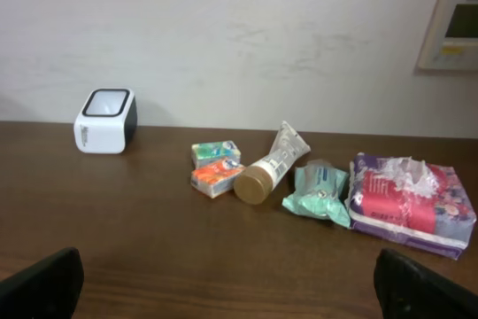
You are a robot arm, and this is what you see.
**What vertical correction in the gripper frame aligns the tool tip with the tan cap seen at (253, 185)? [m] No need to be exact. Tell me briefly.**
It's 0.12 metres down.

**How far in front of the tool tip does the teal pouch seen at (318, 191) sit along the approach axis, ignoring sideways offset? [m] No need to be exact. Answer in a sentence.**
The axial distance from the jaws to the teal pouch seen at (318, 191) is 0.24 metres.

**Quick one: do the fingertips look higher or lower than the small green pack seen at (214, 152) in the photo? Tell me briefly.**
In the photo, the fingertips appear lower than the small green pack seen at (214, 152).

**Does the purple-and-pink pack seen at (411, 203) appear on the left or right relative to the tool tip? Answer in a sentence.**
To grasp the purple-and-pink pack seen at (411, 203), the jaws have to slide right.

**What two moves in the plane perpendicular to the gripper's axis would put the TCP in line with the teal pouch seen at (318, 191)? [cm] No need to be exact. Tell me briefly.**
Go 12 centimetres to the right and 12 centimetres down.

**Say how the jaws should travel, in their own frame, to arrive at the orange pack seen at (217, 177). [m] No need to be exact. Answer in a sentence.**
Move 0.01 metres to the left, 0.13 metres down and 0.29 metres forward.

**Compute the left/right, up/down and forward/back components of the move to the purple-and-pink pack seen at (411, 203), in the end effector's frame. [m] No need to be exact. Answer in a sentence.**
It's 0.20 metres to the right, 0.10 metres down and 0.19 metres forward in the gripper's frame.

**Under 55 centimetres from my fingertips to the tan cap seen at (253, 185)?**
Yes

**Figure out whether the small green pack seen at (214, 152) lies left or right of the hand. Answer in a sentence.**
Relative to the gripper, the small green pack seen at (214, 152) is on the left.

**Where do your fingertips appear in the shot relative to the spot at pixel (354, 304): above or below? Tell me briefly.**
The fingertips appear above the spot at pixel (354, 304) in the shot.

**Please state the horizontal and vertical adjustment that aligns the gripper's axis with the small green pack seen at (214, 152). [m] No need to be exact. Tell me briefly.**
Move 0.02 metres to the left and 0.12 metres down.

